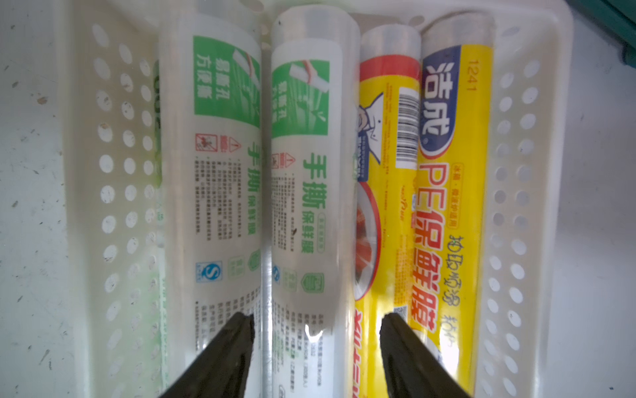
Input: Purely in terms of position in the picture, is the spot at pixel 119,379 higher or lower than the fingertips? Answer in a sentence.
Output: In the picture, the spot at pixel 119,379 appears lower than the fingertips.
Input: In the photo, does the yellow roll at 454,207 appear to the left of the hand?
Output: No
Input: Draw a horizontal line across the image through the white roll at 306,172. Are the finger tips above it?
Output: No.
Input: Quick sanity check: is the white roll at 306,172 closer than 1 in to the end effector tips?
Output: No
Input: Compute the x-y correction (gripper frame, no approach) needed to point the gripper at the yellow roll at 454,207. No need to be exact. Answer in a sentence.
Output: Aligning the claw with the yellow roll at 454,207 in the gripper frame takes 3 in to the right and 1 in up.
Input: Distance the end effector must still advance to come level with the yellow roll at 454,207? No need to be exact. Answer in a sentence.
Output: Depth-wise, along the approach, the yellow roll at 454,207 lies in front of the fingers by 2 in.
